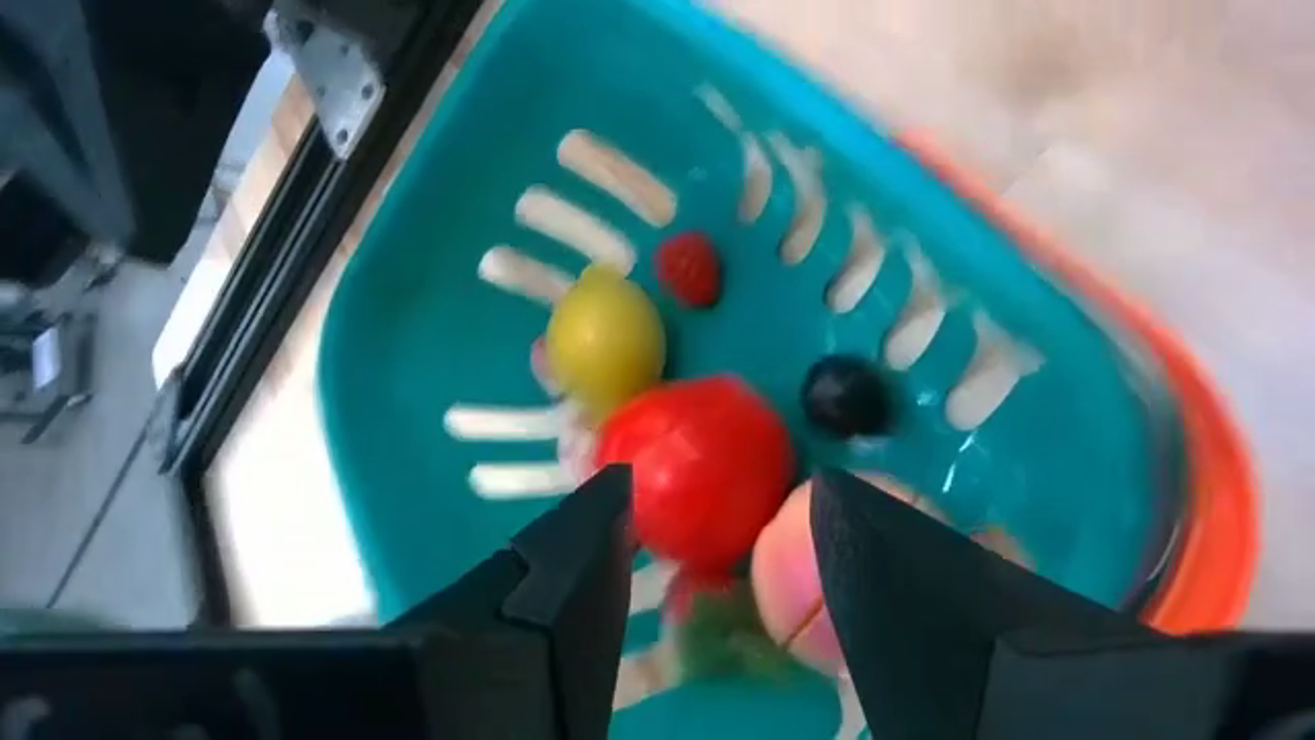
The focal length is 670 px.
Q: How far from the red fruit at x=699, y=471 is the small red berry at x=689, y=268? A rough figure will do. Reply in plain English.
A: I get 8 cm.
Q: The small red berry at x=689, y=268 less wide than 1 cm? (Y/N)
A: N
